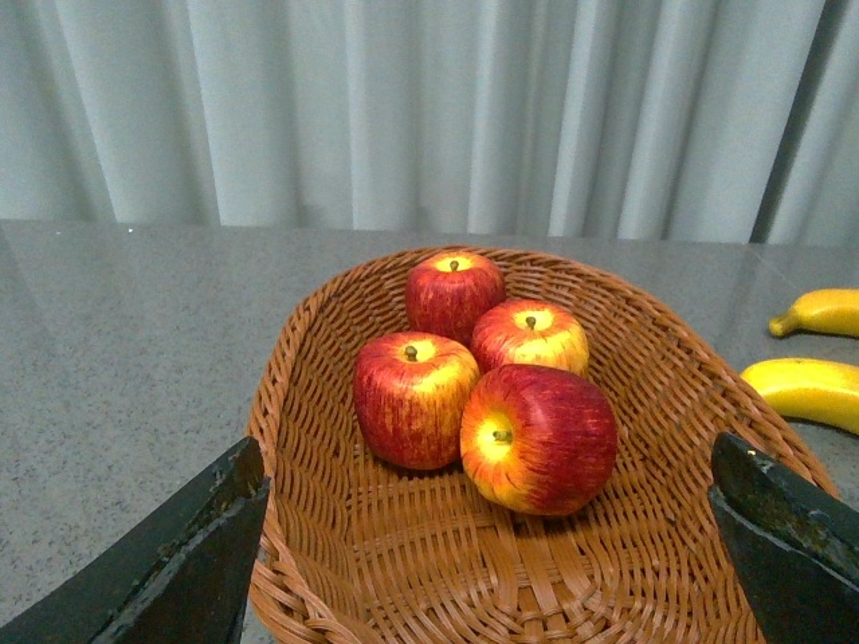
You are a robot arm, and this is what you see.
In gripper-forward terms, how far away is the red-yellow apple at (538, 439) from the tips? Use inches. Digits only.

3.6

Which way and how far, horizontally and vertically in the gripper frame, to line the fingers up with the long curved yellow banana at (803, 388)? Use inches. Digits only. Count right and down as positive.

8.9, 5.1

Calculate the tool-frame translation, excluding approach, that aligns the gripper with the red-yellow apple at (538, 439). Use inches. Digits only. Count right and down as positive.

1.4, 3.1

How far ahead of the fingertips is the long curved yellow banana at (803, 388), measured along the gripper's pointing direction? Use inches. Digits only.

7.6

